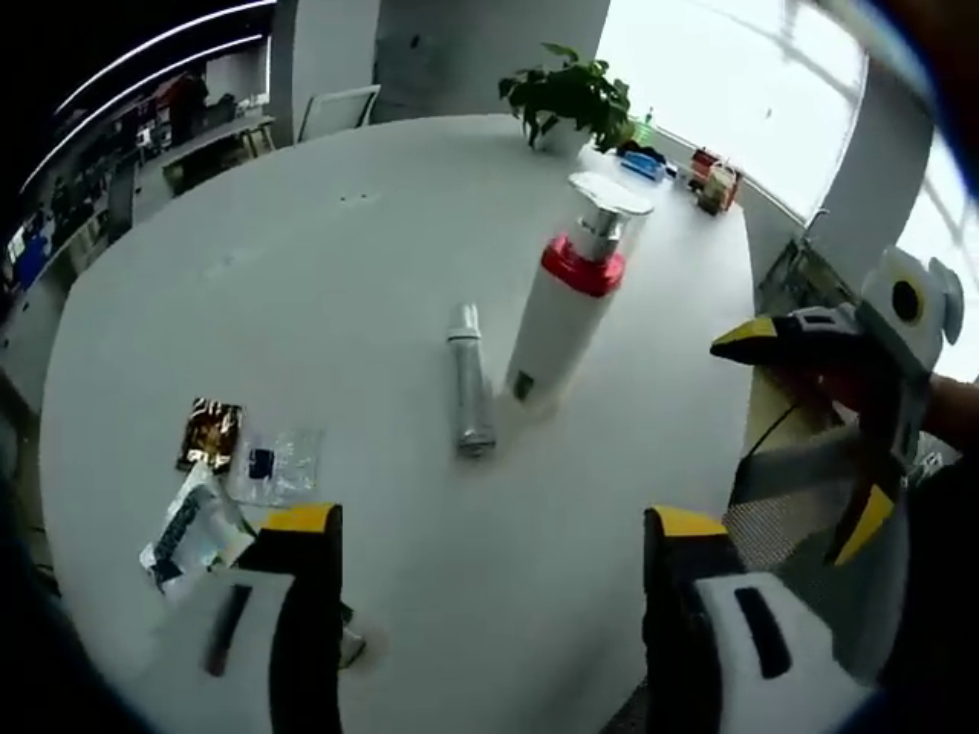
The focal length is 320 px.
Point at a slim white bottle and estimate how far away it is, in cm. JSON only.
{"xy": [578, 276], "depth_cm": 14.3}
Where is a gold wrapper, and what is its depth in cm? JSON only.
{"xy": [222, 436], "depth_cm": 17.7}
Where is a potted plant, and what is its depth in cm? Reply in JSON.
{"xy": [566, 100], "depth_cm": 58.8}
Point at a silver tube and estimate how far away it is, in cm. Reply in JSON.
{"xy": [474, 396], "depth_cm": 20.7}
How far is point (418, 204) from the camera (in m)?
0.421
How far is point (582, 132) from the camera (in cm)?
67.1
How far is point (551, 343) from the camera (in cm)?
17.7
